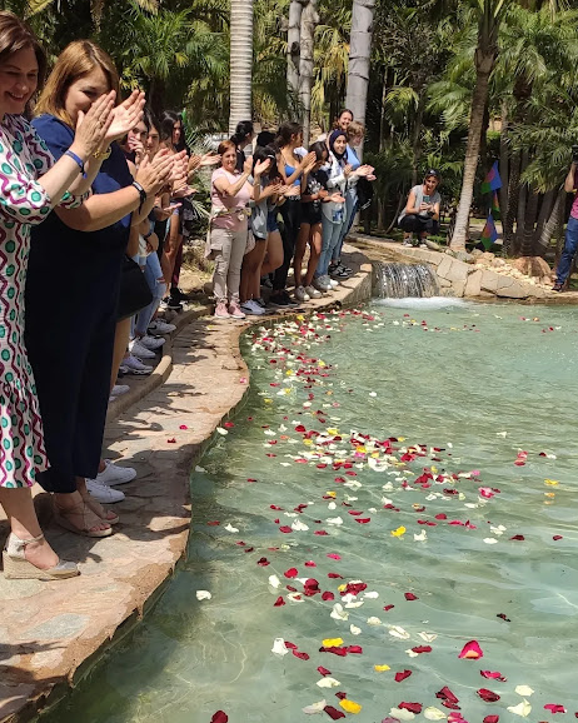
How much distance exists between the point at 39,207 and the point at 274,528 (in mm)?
2510

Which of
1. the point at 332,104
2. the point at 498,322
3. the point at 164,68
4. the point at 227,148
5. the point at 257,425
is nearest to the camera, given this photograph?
the point at 257,425

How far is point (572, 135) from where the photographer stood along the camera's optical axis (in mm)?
17364

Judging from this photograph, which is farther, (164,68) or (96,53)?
(164,68)

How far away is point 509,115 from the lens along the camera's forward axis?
19.9 meters

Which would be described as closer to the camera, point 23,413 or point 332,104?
point 23,413

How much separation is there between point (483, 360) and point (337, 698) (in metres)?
7.12

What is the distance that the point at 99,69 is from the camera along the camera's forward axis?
3869mm

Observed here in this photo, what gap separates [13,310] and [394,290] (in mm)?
11920

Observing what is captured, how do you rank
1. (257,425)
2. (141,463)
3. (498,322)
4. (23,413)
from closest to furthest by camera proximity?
1. (23,413)
2. (141,463)
3. (257,425)
4. (498,322)

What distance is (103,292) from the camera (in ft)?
13.5

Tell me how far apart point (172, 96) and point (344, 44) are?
10741 millimetres

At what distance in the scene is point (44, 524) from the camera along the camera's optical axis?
180 inches

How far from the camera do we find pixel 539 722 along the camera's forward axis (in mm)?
3474

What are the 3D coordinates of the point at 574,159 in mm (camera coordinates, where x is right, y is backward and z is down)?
(4590, -15356, -3244)

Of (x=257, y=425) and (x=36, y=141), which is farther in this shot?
(x=257, y=425)

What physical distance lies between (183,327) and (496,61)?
11.5 meters

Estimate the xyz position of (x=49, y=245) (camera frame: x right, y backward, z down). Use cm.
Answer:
(-100, -396, -48)

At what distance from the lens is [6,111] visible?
348 cm

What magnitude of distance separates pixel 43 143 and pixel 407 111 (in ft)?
78.0

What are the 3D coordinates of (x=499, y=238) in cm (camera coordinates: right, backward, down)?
(597, -2704, -349)

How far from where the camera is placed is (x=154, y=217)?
791 centimetres

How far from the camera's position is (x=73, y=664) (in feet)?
11.1
